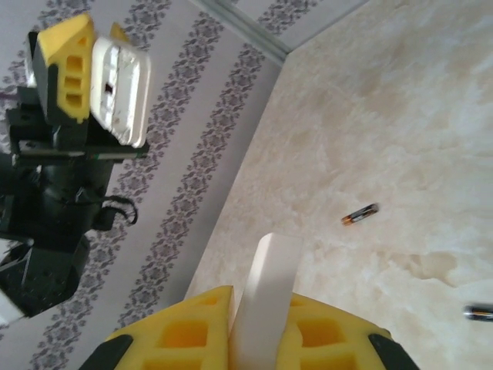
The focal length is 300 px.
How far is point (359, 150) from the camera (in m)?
0.40
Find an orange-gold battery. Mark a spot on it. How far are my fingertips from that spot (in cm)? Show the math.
Where the fingertips would meet: at (248, 302), depth ≈ 9.3 cm
Orange-gold battery: at (372, 208), depth ≈ 32.7 cm
Forward = object depth - fingertip depth = 32.7 - 9.3 = 23.4 cm
Right of the fingertips ≈ 13.6 cm
Down from the fingertips ≈ -1.3 cm
Straight-line distance = sqrt(forward^2 + right^2 + down^2) = sqrt(23.4^2 + 13.6^2 + (-1.3)^2) = 27.1 cm
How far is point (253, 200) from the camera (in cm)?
59.9
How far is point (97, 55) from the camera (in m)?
0.19
